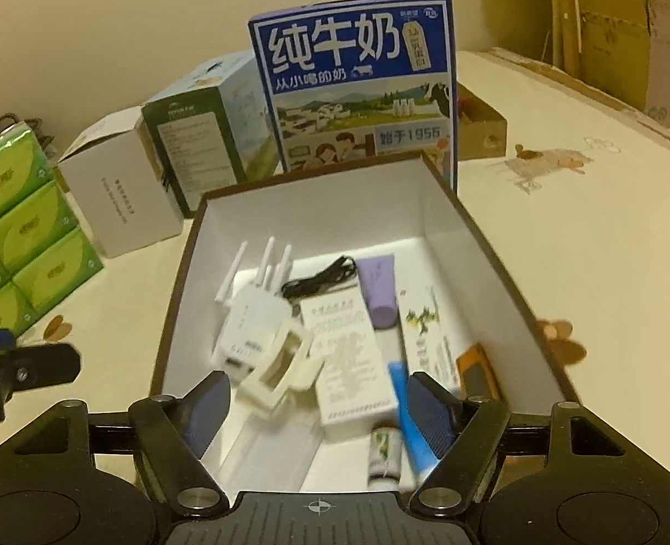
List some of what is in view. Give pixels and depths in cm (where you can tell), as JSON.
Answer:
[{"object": "milk carton case", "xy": [358, 86], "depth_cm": 43.6}, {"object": "cable", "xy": [319, 279]}, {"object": "router", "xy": [253, 317], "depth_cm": 36.8}, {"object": "tube", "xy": [380, 290], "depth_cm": 40.1}, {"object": "table", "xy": [594, 241], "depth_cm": 44.8}, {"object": "open box", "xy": [484, 252], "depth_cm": 29.6}]

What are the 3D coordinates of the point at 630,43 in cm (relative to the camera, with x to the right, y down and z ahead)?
(73.4, -56.5, 70.0)

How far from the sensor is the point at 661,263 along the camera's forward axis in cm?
40.0

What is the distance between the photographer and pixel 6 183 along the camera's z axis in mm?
405

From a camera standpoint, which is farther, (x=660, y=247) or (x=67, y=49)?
(x=67, y=49)

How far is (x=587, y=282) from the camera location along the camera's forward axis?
1.318 ft

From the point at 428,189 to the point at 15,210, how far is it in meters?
0.525

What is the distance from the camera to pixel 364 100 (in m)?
0.448

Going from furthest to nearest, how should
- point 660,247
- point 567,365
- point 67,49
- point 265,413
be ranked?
point 67,49
point 660,247
point 567,365
point 265,413

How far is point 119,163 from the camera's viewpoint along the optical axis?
498mm

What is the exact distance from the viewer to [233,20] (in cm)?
100.8

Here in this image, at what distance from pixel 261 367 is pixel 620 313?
364 mm

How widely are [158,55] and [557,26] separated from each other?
1.221m

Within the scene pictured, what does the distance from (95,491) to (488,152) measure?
687mm

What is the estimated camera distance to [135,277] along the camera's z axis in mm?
529

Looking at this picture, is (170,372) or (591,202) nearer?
(170,372)

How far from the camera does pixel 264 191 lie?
0.434 meters

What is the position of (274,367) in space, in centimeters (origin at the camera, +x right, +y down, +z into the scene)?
(-4.7, 7.5, 31.7)
